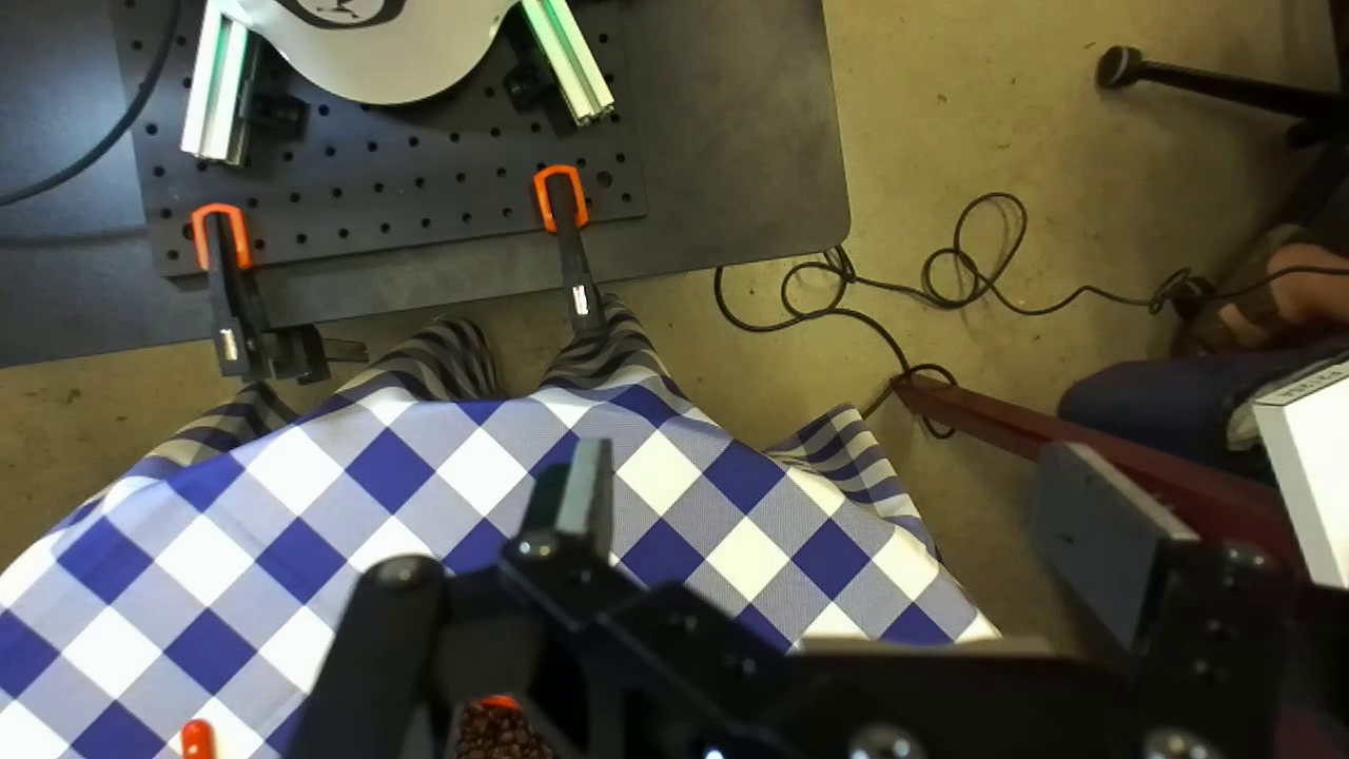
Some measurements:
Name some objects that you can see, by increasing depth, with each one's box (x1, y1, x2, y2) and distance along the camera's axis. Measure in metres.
- black orange clamp: [191, 203, 368, 384]; 0.454 m
- black orange clamp: [533, 166, 608, 340]; 0.480 m
- black perforated metal plate: [111, 0, 646, 276]; 0.486 m
- blue checkered tablecloth: [0, 300, 996, 759]; 0.497 m
- black office chair: [1096, 46, 1349, 148]; 1.243 m

